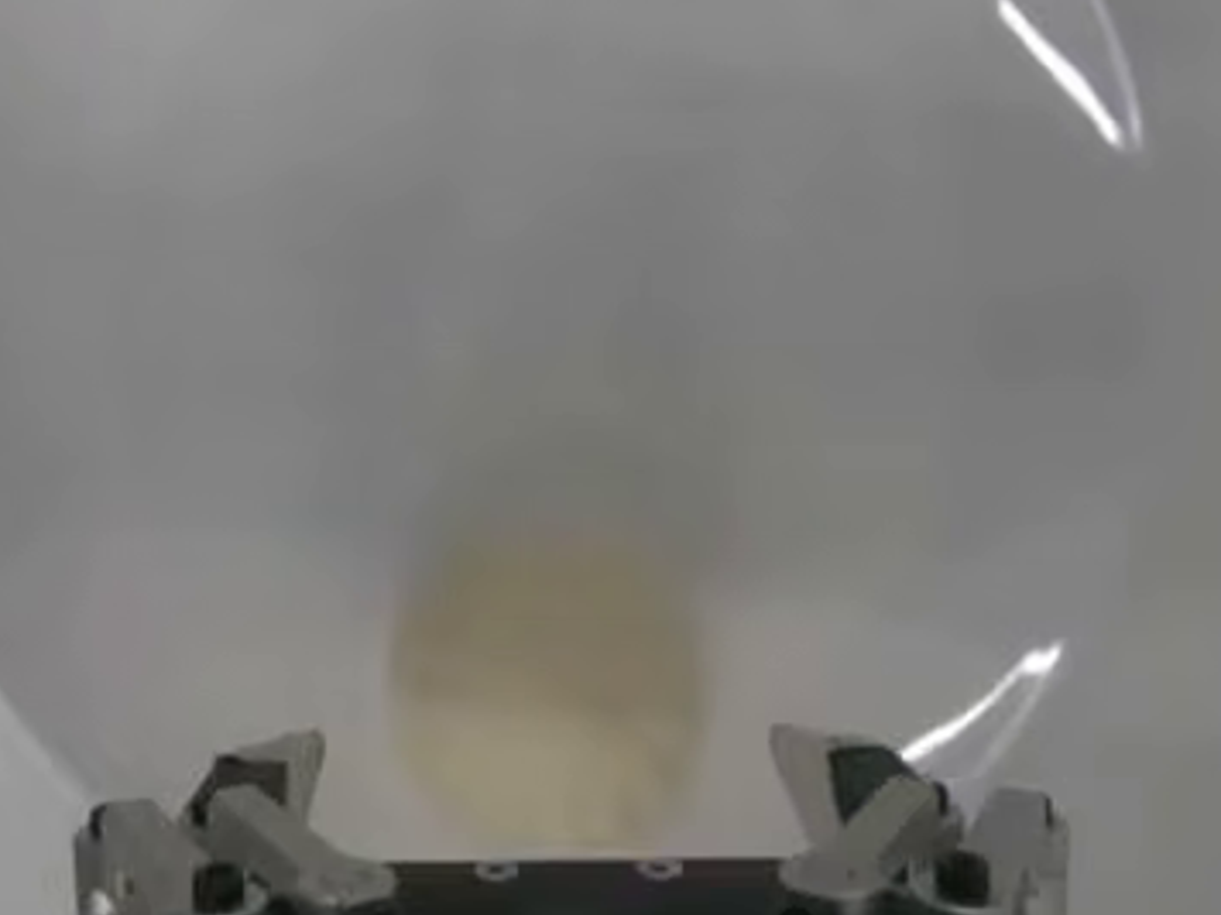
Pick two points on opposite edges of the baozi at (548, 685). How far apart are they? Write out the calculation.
Physical span ≈ 8.4 cm
Edges: (389, 685), (704, 685)
Span in the image = 704 - 389 = 315 px
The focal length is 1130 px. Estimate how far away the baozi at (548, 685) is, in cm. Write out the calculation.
Distance = focal length * physical span / span in the image = 1130 * 8.4 / 315 = 30.1 cm
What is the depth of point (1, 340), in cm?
25.4
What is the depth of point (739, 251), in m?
0.291
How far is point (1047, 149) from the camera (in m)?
0.306
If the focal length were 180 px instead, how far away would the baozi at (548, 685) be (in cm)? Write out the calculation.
Distance = focal length * physical span / span in the image = 180 * 8.4 / 315 = 4.8 cm
